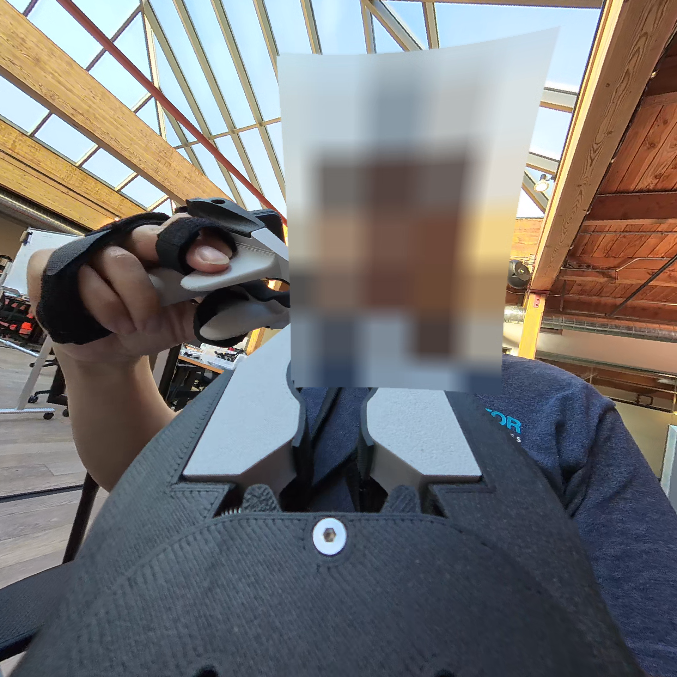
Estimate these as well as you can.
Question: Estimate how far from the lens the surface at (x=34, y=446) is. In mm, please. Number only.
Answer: 1836

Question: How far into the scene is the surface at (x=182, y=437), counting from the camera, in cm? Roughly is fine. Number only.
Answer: 7

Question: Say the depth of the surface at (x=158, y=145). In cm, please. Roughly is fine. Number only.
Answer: 390

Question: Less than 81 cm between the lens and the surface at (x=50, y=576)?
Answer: yes

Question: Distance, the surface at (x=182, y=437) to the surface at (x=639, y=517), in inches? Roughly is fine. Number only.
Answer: 12

